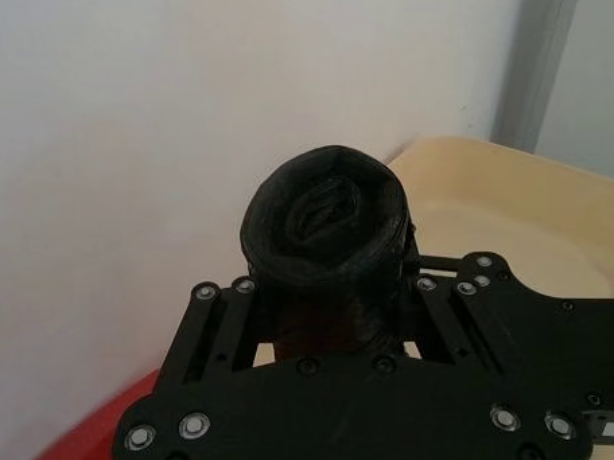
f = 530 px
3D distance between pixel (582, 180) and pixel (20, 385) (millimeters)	469
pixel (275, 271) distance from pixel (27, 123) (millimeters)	123
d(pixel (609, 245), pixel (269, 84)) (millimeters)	366
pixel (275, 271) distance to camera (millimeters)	144
